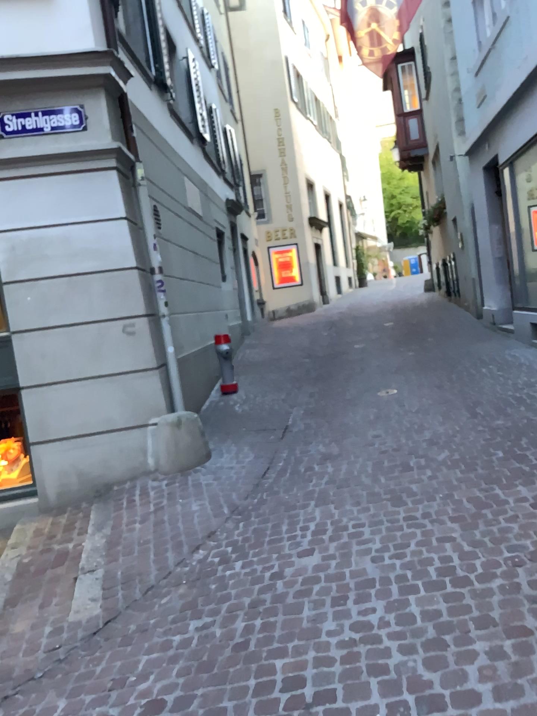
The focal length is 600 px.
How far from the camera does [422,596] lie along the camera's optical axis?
2549 mm

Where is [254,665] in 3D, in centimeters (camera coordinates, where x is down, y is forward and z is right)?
(122, 234, -5)

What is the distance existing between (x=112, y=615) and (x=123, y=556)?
0.62 meters

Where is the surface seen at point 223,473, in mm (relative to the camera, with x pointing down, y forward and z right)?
(977, 4805, -346)

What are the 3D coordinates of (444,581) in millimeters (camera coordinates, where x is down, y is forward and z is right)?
(1005, 2615, 771)

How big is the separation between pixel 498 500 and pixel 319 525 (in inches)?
39.4

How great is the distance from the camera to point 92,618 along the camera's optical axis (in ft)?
10.2

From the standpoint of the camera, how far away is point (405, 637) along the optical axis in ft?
7.51

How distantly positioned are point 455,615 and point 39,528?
11.0 feet

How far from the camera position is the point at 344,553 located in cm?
309

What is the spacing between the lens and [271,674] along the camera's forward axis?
226cm

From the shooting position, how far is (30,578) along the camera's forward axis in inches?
148

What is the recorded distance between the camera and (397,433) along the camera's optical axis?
15.9 ft

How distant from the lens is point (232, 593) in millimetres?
2980

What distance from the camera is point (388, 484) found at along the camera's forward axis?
12.7 ft
